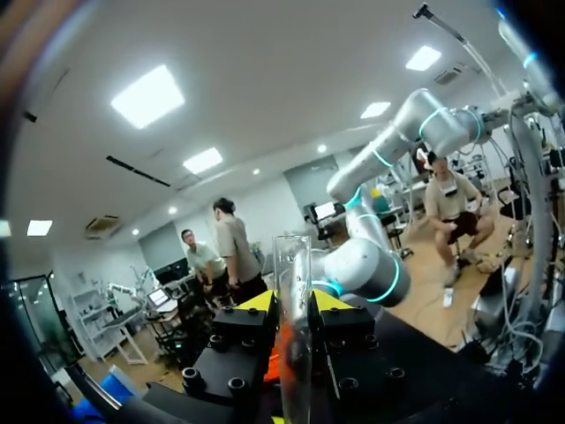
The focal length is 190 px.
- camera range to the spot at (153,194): 2.89 metres.
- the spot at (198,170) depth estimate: 3.01 metres.
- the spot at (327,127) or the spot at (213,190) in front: The spot at (327,127).
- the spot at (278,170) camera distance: 5.07 metres.
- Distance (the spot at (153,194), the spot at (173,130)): 1.85 metres.
